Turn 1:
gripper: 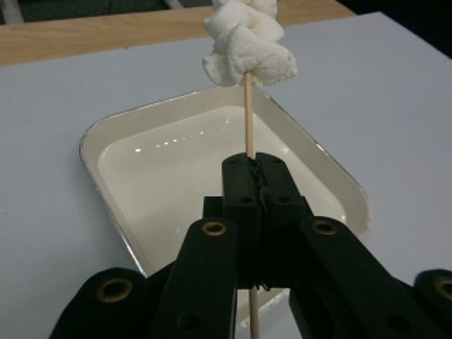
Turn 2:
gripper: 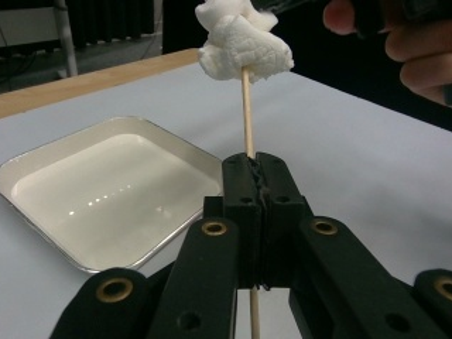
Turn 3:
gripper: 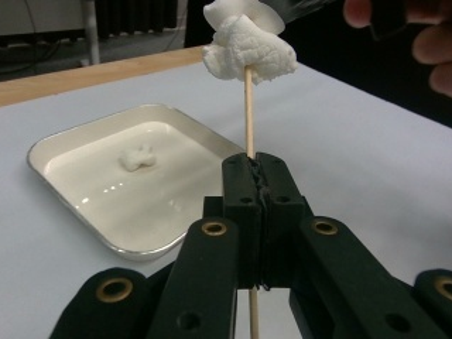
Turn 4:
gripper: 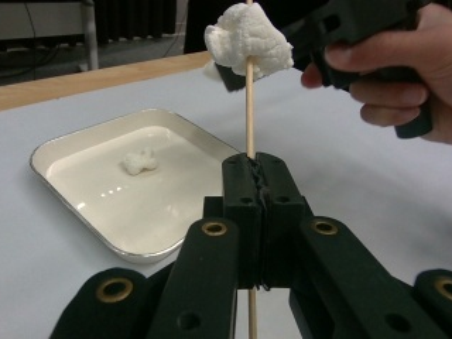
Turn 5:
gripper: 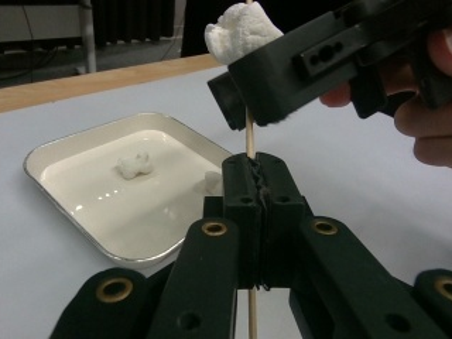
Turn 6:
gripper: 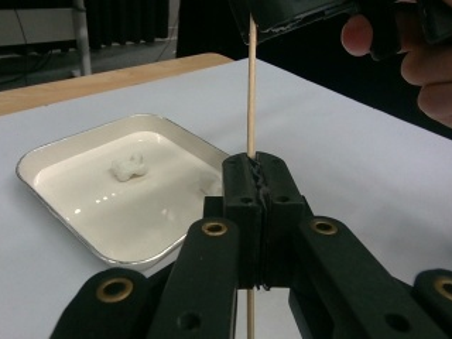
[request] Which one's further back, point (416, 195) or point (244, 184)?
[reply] point (416, 195)
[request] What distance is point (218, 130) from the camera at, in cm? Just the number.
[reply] 36.3
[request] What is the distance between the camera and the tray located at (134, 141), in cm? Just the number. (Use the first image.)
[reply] 21.5
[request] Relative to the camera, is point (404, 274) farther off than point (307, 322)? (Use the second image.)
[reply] yes
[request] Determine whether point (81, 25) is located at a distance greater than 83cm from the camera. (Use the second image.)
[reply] yes
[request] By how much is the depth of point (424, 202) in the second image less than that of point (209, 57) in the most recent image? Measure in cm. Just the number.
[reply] 31.6
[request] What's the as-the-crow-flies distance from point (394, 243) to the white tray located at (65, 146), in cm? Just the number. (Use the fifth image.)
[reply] 30.1
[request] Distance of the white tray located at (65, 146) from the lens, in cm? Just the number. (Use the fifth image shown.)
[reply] 26.9
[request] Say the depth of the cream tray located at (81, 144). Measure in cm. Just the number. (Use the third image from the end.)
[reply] 27.8
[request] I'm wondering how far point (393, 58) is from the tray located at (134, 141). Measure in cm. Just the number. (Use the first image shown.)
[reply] 33.5
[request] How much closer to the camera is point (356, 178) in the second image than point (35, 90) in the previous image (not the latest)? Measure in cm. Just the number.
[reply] 7.9
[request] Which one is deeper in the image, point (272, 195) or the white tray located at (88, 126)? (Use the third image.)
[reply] white tray located at (88, 126)
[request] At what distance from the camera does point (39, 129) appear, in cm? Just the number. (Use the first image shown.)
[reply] 20.8
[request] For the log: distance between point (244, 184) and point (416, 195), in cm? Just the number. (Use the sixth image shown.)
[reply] 30.7
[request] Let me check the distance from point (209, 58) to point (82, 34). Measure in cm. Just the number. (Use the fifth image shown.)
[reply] 126.9
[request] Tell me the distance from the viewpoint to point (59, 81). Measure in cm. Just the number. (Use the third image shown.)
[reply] 41.2
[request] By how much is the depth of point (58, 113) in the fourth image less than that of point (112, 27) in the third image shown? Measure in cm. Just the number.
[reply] 170.1
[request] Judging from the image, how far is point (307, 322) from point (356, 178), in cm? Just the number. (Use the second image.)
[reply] 28.1
